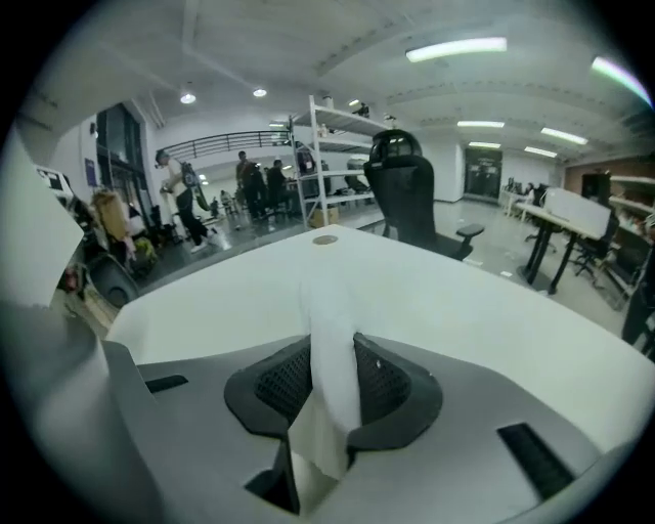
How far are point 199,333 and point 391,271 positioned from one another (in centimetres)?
21.9

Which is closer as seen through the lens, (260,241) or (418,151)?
(418,151)

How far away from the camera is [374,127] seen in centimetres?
216.4

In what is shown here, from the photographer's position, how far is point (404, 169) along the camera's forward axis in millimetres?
559

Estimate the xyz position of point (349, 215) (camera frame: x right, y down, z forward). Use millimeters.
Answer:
(288, -874, 2935)

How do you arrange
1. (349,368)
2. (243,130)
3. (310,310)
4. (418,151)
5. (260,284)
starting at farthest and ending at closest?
(243,130) → (418,151) → (260,284) → (310,310) → (349,368)

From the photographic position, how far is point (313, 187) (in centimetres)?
259.9

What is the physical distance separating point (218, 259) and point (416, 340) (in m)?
2.365

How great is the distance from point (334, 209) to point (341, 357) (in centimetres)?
204.2

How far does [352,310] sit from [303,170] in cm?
245.0

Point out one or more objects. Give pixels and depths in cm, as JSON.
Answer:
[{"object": "tissue", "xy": [330, 347], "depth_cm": 11.1}]

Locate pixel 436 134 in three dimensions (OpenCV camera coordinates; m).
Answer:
(3.588, -4.442, 3.953)

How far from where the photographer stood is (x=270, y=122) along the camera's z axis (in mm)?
5463

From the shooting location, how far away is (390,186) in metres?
0.694

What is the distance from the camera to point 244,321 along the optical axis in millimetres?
132

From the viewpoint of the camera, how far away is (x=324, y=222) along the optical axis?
205.2 cm

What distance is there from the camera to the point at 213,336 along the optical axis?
120 millimetres

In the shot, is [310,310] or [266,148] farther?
[266,148]
